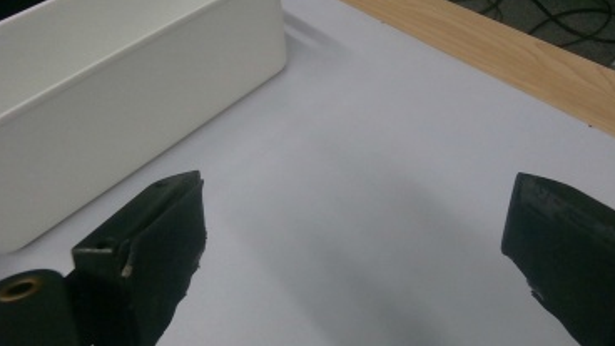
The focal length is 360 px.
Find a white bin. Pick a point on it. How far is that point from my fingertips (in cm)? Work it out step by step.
Where the fingertips would meet: at (345, 193), depth ≈ 11.2 cm
White bin: at (99, 74), depth ≈ 21.0 cm
Forward = object depth − fingertip depth = 21.0 − 11.2 = 9.8 cm
Right of the fingertips ≈ -13.5 cm
Down from the fingertips ≈ -6.3 cm
Distance = √(forward² + right² + down²) = √(9.8² + (-13.5)² + (-6.3)²) = 17.8 cm
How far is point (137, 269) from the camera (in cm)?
6.2
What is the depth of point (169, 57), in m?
0.235
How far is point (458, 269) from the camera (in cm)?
21.9
